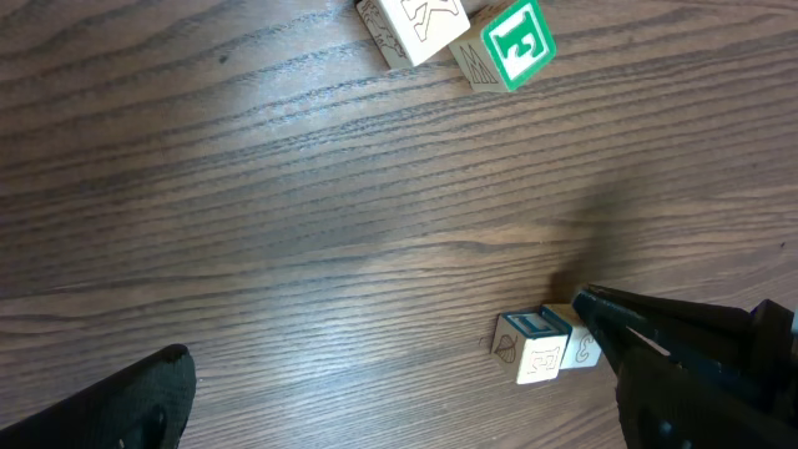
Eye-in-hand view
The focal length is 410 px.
Query: Distance, the pale block @ x=582, y=351 to the pale wooden letter cube @ x=530, y=341? Roughly is fine.
Result: A straight line from the pale block @ x=582, y=351 to the pale wooden letter cube @ x=530, y=341 would be 44 millimeters long.
Query: Measure the width of the pale wooden letter cube @ x=530, y=341 from the image. Roughly is fine.
Result: To grasp the pale wooden letter cube @ x=530, y=341, the gripper must open about 40 millimeters.
